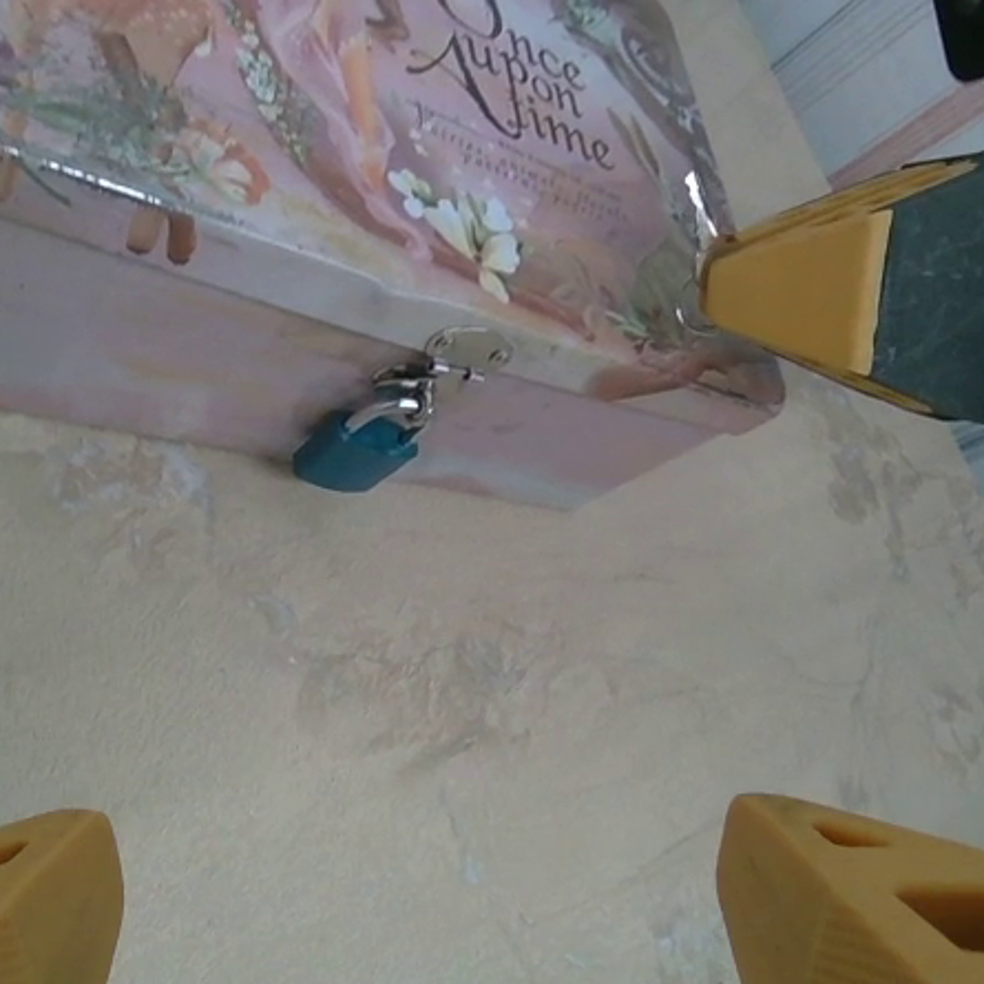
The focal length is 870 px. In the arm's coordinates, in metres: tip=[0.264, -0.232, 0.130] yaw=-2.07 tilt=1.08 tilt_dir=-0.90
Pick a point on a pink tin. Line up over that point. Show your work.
Pink tin: pixel (164, 220)
Where the gripper would land: (79, 903)
Offset right in the picture ≈ -0.031 m, ignoring height (the point only appears right of the landing spot because of the viewpoint)
Offset up in the picture ≈ 0.101 m
Picture right, in the arm's axes = (cos(yaw), sin(yaw)) = (cos(-2.07), sin(-2.07)) = (-0.479, -0.878)
Picture up, in the arm's axes = (-sin(yaw), cos(yaw)) = (0.878, -0.479)
Move = offset right × picture right + offset up × picture up = -0.031 × (-0.479, -0.878) + 0.101 × (0.878, -0.479) = (0.104, -0.021) m
Goal = tip + move = (0.264, -0.232) + (0.104, -0.021) = (0.368, -0.253) m
Distance to move = √(0.104² + (-0.021)²) = 0.106 m
Lined up already (within 0.02 m)? 0.106 ≥ 0.02, so no
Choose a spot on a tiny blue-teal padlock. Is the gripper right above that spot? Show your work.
Tiny blue-teal padlock: pixel (357, 447)
Where the gripper would land: (79, 903)
Offset right in the picture ≈ 0.040 m
Offset up in the picture ≈ 0.108 m
Picture right, in the arm's axes = (cos(yaw), sin(yaw)) = (cos(-2.07), sin(-2.07)) = (-0.479, -0.878)
Picture up, in the arm's axes = (-sin(yaw), cos(yaw)) = (0.878, -0.479)
Move = offset right × picture right + offset up × picture up = 0.040 × (-0.479, -0.878) + 0.108 × (0.878, -0.479) = (0.076, -0.087) m
Goal = tip + move = (0.264, -0.232) + (0.076, -0.087) = (0.340, -0.319) m
Distance to move = √(0.076² + (-0.087)²) = 0.116 m
Lined up (within 0.02 m)? 0.116 ≥ 0.02, so no
